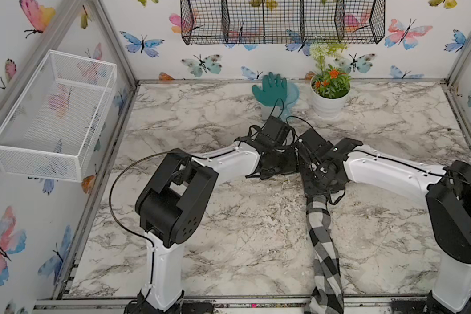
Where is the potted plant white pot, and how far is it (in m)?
(330, 89), 1.025 m
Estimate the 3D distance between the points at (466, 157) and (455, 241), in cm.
63.0
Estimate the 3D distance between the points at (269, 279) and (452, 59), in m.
0.952
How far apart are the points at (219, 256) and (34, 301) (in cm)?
42.9
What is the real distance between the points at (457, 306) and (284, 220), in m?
0.430
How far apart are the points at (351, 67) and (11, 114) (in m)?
0.999
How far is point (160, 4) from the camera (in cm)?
102.7
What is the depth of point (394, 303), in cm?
77.0
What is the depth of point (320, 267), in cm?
79.2
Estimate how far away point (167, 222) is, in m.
0.515
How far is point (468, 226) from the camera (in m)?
0.483
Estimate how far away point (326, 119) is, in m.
1.126
